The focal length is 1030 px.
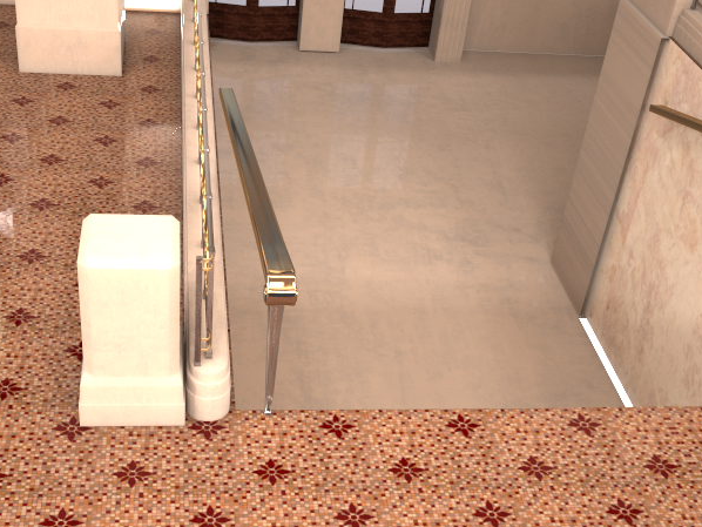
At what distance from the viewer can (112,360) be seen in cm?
418

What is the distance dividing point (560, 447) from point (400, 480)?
77 cm

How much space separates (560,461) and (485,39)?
13299 millimetres

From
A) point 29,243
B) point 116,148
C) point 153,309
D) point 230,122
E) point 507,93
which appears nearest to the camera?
point 153,309

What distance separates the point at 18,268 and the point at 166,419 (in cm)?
143

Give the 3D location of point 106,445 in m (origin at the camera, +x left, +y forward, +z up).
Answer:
(1.02, 4.24, -0.76)

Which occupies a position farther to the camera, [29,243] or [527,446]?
[29,243]

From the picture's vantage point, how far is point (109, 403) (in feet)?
14.0

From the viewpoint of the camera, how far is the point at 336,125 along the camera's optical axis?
1413cm

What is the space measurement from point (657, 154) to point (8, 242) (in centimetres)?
604

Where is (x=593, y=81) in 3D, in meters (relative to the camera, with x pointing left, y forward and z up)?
(-3.74, 16.38, 2.78)

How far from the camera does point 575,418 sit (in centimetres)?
471

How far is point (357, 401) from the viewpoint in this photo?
9.27m

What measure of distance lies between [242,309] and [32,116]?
156 inches

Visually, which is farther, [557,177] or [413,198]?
[557,177]

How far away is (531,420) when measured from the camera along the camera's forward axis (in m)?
4.66

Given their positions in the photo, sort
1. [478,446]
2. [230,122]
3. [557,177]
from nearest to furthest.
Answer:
[478,446], [230,122], [557,177]

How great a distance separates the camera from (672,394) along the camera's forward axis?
351 inches

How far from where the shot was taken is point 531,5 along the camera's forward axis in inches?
659

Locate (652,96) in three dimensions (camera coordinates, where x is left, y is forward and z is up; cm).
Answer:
(-270, 952, 148)

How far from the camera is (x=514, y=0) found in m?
16.7

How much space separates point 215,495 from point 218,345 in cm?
70

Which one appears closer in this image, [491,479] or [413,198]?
[491,479]
